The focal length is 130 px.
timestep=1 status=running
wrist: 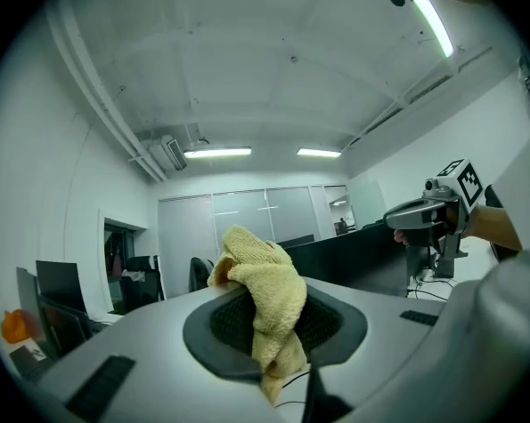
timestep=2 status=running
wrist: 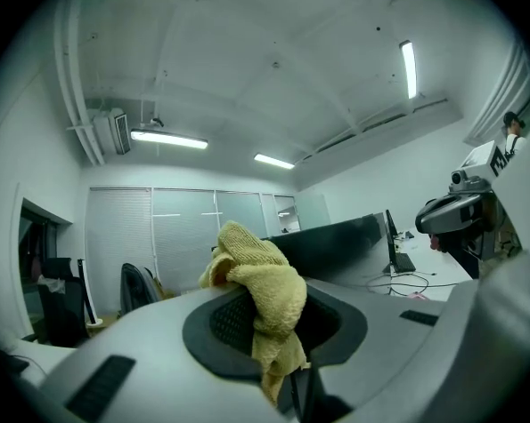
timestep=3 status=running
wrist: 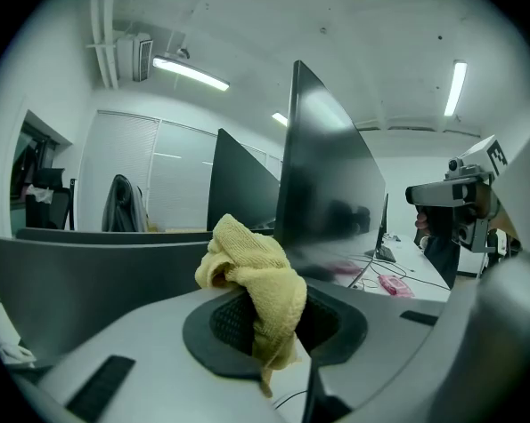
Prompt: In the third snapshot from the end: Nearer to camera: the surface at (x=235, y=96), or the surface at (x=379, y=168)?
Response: the surface at (x=235, y=96)

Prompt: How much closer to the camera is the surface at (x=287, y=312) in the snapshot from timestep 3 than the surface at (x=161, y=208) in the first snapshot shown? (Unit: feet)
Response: 7.7 ft

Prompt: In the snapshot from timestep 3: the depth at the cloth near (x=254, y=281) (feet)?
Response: approximately 0.3 ft

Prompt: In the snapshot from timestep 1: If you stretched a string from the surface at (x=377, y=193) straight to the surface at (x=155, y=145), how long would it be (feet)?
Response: approximately 16.6 ft

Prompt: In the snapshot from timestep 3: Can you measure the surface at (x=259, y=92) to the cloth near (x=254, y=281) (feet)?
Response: approximately 12.0 ft

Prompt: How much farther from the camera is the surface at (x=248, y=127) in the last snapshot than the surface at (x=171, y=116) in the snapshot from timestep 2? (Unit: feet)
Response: 2.8 ft

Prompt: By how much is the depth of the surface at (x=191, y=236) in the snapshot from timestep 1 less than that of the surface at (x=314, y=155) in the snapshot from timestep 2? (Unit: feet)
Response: 5.3 ft

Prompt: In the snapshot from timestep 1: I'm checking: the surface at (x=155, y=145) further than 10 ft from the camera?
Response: no

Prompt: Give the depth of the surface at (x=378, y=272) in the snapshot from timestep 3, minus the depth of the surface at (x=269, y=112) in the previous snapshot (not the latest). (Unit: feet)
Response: -6.2 ft

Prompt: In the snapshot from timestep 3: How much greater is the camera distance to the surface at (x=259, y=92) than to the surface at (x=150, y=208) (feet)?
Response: approximately 2.2 ft

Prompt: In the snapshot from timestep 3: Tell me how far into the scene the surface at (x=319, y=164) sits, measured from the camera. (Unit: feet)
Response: approximately 0.5 ft

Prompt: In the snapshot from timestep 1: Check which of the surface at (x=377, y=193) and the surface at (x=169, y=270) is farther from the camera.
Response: the surface at (x=377, y=193)

